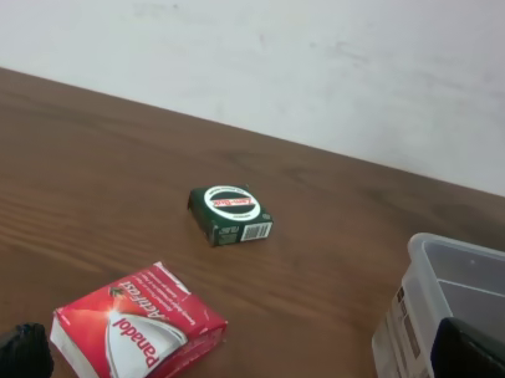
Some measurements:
In the real world, how wide is the green box at (233, 218)?
0.067 m

Looking at this photo, is the green box at (233, 218) or the red Panadol box at (138, 328) farther from where the picture was taken?
the green box

Estimate the real-world distance between the container at (481, 285) and the green box at (233, 218).
0.204 m

